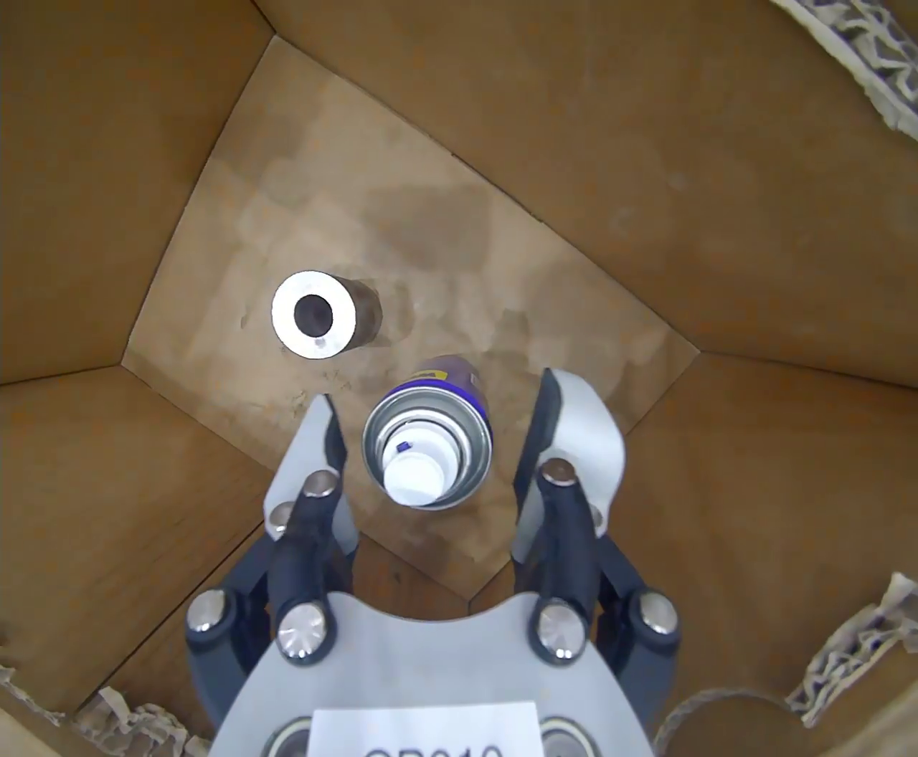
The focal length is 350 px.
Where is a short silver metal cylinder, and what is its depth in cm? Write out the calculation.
Position in the image: (317, 312)
Endpoints: (327, 274), (327, 357)
Size in the image = 357 - 274 = 83 px
Physical size ≈ 3.7 cm
Depth = focal length · physical size / size in the image = 350 · 3.7 / 83 = 15.6 cm
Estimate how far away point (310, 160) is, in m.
0.193
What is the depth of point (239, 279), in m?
0.207
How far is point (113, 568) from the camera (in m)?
0.138
